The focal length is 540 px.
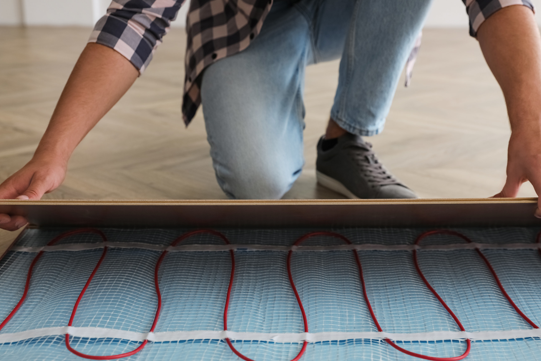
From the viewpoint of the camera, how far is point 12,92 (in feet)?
6.72

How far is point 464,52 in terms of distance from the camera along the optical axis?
3.15m

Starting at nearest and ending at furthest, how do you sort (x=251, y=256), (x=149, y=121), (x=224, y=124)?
(x=251, y=256)
(x=224, y=124)
(x=149, y=121)

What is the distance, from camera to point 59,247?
31.3 inches

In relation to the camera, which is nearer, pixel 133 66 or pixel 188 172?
pixel 133 66

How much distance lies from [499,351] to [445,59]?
2.56m

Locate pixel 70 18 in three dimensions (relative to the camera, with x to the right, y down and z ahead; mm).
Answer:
(-1619, -1314, 4430)

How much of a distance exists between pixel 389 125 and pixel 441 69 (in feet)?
3.71

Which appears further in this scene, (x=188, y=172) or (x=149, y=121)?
(x=149, y=121)

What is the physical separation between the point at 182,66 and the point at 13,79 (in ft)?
2.54

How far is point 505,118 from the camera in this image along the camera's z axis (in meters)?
1.69

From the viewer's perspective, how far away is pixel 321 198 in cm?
110

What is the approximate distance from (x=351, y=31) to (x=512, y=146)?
0.48 metres

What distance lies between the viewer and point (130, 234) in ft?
2.73

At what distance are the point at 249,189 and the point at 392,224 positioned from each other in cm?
28

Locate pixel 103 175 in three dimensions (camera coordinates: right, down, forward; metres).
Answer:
(-0.37, -0.01, 1.22)

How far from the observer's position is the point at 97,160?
4.31ft

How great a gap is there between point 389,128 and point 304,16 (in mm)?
611

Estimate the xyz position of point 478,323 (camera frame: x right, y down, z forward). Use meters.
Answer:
(0.24, 0.16, 0.62)

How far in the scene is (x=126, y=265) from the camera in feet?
2.43

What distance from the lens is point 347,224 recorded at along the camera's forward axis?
818 millimetres

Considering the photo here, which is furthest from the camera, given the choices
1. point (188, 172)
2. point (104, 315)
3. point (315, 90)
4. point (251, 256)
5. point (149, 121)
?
point (315, 90)

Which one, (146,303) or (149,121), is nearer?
(146,303)
